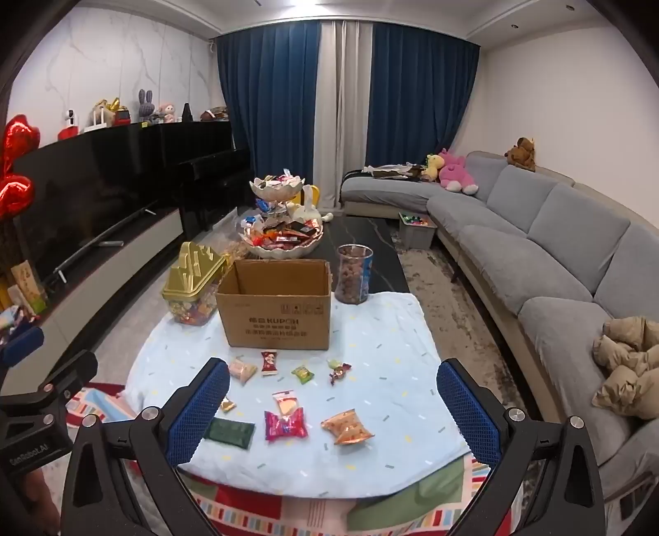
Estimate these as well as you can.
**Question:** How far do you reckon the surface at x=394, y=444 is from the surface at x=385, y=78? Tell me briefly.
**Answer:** My estimate is 3.05 m.

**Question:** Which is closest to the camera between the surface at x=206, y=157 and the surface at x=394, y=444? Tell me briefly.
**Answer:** The surface at x=394, y=444 is nearer the lens.

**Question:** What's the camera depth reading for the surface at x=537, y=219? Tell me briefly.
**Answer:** I'd estimate 1.27 m.

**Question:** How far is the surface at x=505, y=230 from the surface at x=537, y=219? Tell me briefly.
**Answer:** Roughly 0.29 m.

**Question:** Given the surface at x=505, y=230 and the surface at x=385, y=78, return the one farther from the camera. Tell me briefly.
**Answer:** My answer is the surface at x=385, y=78.

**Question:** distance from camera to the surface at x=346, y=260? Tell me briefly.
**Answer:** 0.65 m or so.

